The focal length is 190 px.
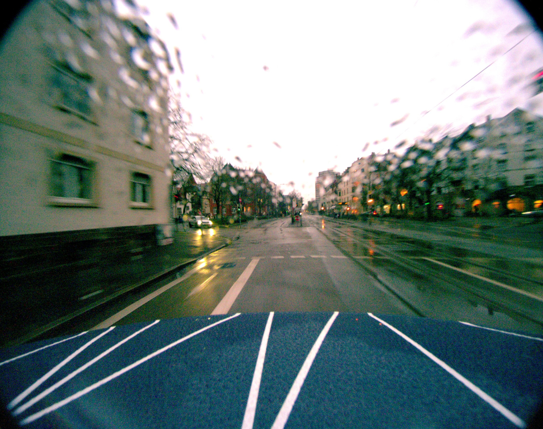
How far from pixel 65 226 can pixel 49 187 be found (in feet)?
4.08

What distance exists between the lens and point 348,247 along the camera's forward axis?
27.8 ft

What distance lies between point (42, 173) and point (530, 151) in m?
64.6

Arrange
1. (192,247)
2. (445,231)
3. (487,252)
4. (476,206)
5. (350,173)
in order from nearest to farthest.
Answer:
1. (487,252)
2. (192,247)
3. (445,231)
4. (476,206)
5. (350,173)

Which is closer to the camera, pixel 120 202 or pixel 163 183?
pixel 120 202

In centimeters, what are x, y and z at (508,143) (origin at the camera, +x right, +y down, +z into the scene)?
(4654, -1438, 3766)

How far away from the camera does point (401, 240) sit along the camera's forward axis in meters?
9.78

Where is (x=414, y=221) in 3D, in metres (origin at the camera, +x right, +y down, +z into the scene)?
(17.95, 0.64, 24.03)

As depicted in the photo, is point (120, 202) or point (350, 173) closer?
point (120, 202)

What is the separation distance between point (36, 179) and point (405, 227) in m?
21.7

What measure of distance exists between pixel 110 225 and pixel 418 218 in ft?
110

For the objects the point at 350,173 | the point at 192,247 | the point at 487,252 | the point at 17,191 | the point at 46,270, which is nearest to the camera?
the point at 17,191

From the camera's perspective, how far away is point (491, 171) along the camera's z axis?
38890mm

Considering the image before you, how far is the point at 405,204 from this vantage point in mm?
57997

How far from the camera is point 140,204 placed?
9268 millimetres

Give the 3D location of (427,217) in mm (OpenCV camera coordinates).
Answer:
(20857, 93, 25609)

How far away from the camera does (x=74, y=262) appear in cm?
616

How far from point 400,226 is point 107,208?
66.6 ft

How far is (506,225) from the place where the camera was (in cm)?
1589

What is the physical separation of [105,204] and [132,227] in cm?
147

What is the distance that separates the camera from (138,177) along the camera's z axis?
8.92 meters

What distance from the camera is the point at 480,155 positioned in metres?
40.1

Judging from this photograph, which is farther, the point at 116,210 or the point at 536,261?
the point at 116,210
